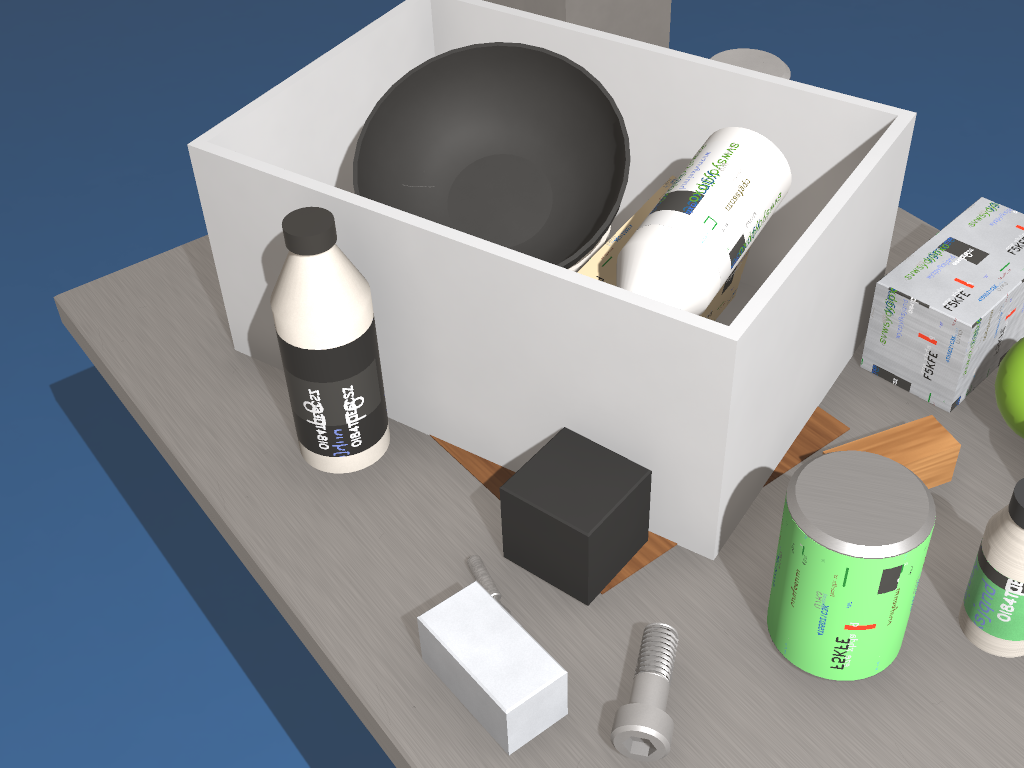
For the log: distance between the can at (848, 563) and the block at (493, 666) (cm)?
18.7 centimetres
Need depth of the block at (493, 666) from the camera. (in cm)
66.6 centimetres
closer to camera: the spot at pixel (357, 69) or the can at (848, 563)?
the can at (848, 563)
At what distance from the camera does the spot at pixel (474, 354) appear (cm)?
77.7 centimetres
